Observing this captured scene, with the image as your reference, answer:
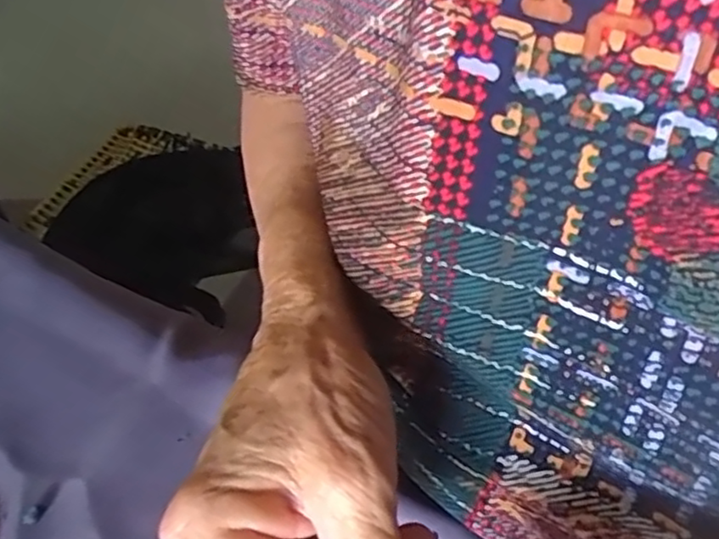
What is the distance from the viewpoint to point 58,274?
381 millimetres

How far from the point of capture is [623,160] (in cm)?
16.0

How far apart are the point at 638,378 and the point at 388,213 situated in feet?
0.299

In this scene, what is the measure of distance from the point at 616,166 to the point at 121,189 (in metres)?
0.720

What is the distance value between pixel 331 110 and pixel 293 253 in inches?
2.28

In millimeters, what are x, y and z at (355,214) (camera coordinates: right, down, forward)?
(-1, -20, 232)

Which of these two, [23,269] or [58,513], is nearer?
[58,513]

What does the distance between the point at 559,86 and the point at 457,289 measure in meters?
0.076

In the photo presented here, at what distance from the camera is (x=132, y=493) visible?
292mm

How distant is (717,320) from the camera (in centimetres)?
16.0

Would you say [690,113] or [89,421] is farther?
[89,421]

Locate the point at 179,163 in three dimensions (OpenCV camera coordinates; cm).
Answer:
(-22.1, -13.3, 82.5)

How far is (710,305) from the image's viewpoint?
0.523 ft

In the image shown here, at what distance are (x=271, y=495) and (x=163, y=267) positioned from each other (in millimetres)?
514

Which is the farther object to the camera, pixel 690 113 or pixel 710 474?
pixel 710 474

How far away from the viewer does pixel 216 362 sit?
1.079 feet

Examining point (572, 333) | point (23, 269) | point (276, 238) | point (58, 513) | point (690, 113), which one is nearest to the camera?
point (690, 113)

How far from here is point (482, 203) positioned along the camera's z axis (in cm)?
18.8

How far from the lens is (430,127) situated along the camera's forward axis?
185 mm

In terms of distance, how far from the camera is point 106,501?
11.38 inches

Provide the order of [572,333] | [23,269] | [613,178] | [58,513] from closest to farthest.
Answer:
[613,178], [572,333], [58,513], [23,269]

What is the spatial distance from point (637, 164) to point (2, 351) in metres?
0.307

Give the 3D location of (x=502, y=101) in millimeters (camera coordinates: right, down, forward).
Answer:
(38, -44, 168)
